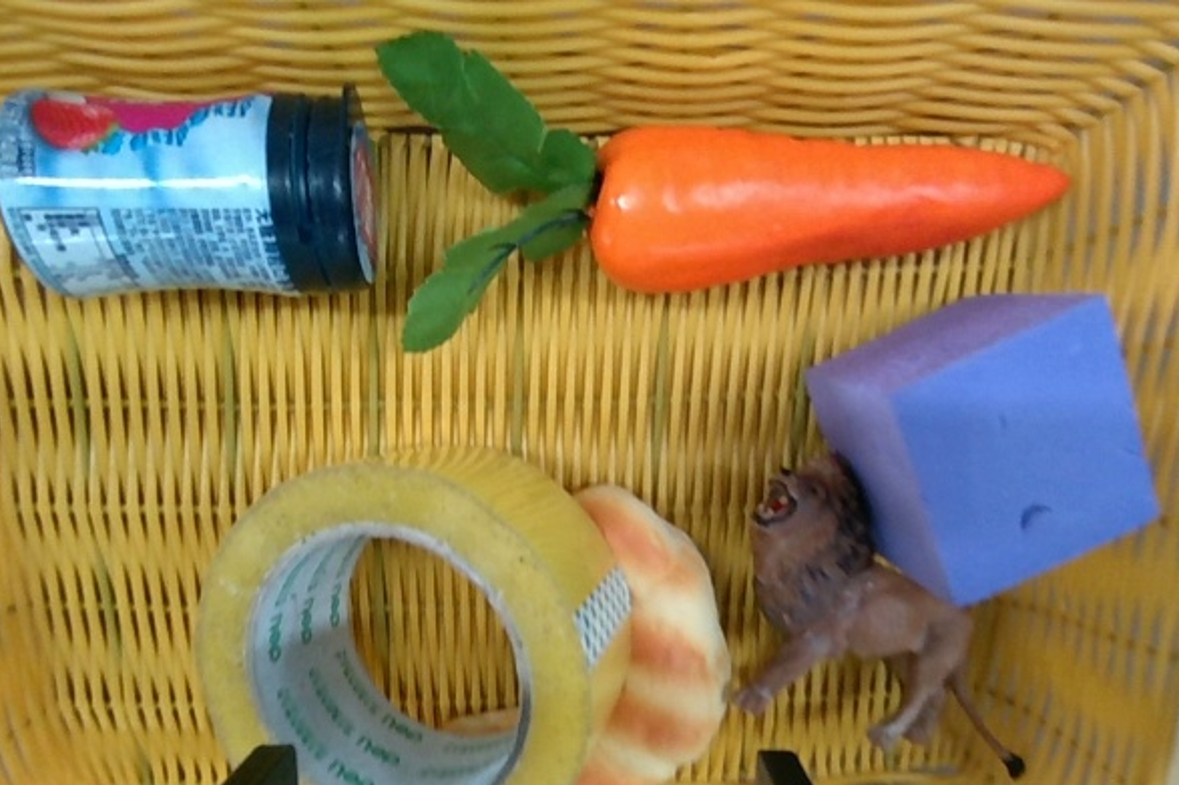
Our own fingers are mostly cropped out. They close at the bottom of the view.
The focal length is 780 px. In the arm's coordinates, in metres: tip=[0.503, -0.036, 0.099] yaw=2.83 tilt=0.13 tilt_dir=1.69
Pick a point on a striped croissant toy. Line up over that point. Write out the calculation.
Striped croissant toy: pixel (663, 663)
Where the gripper would land: (533, 704)
Offset right in the image ≈ 0.038 m
Offset up in the image ≈ -0.011 m (as if seen from straight overhead; perspective puts the point's pixel above the landing spot)
Image right, in the arm's axes = (cos(yaw), sin(yaw)) = (cos(2.83), sin(2.83)) = (-0.952, 0.307)
Image up, in the arm's axes = (-sin(yaw), cos(yaw)) = (-0.307, -0.952)
Move = offset right * image right + offset up * image up = 0.038 * (-0.952, 0.307) + (-0.011) * (-0.307, -0.952) = (-0.033, 0.022) m
Goal = tip + move = (0.503, -0.036) + (-0.033, 0.022) = (0.470, -0.014) m
Length of the move = sqrt((-0.033)^2 + 0.022^2) = 0.040 m
Already lined up (within 0.02 m)? 0.040 >= 0.02, so no
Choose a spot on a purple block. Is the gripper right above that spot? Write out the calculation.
Purple block: pixel (993, 444)
Where the gripper would land: (533, 704)
Offset right in the image ≈ 0.116 m
Offset up in the image ≈ 0.060 m
Image right, in the arm's axes = (cos(yaw), sin(yaw)) = (cos(2.83), sin(2.83)) = (-0.952, 0.307)
Image up, in the arm's axes = (-sin(yaw), cos(yaw)) = (-0.307, -0.952)
Move = offset right * image right + offset up * image up = 0.116 * (-0.952, 0.307) + 0.060 * (-0.307, -0.952) = (-0.129, -0.022) m
Goal = tip + move = (0.503, -0.036) + (-0.129, -0.022) = (0.374, -0.058) m
Length of the move = sqrt((-0.129)^2 + (-0.022)^2) = 0.131 m
Lined up (within 0.02 m)? 0.131 >= 0.02, so no
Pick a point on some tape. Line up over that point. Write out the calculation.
Tape: pixel (420, 498)
Where the gripper would land: (533, 704)
Offset right in the image ≈ -0.025 m
Offset up in the image ≈ 0.050 m
Image right, in the arm's axes = (cos(yaw), sin(yaw)) = (cos(2.83), sin(2.83)) = (-0.952, 0.307)
Image up, in the arm's axes = (-sin(yaw), cos(yaw)) = (-0.307, -0.952)
Move = offset right * image right + offset up * image up = -0.025 * (-0.952, 0.307) + 0.050 * (-0.307, -0.952) = (0.008, -0.055) m
Goal = tip + move = (0.503, -0.036) + (0.008, -0.055) = (0.511, -0.091) m
Length of the move = sqrt(0.008^2 + (-0.055)^2) = 0.056 m
Already lined up (within 0.02 m)? 0.056 >= 0.02, so no
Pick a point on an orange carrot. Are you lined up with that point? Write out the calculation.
Orange carrot: pixel (820, 203)
Where the gripper would land: (533, 704)
Offset right in the image ≈ 0.079 m
Offset up in the image ≈ 0.120 m
Image right, in the arm's axes = (cos(yaw), sin(yaw)) = (cos(2.83), sin(2.83)) = (-0.952, 0.307)
Image up, in the arm's axes = (-sin(yaw), cos(yaw)) = (-0.307, -0.952)
Move = offset right * image right + offset up * image up = 0.079 * (-0.952, 0.307) + 0.120 * (-0.307, -0.952) = (-0.112, -0.090) m
Goal = tip + move = (0.503, -0.036) + (-0.112, -0.090) = (0.391, -0.126) m
Length of the move = sqrt((-0.112)^2 + (-0.090)^2) = 0.144 m
Lined up (within 0.02 m)? 0.144 >= 0.02, so no
